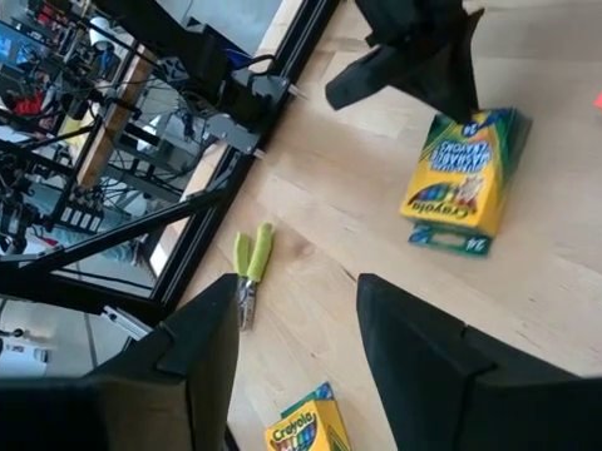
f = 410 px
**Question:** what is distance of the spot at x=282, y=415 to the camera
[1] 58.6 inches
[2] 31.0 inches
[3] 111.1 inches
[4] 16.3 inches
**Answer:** [4] 16.3 inches

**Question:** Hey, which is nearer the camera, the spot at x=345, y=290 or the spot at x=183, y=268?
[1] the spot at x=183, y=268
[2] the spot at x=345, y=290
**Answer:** [2] the spot at x=345, y=290

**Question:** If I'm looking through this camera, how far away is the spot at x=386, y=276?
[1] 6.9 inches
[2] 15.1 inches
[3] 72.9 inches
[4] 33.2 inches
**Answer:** [2] 15.1 inches

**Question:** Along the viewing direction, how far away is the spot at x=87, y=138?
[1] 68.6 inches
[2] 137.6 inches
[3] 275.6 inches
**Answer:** [1] 68.6 inches

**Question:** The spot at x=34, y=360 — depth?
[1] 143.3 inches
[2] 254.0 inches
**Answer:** [1] 143.3 inches

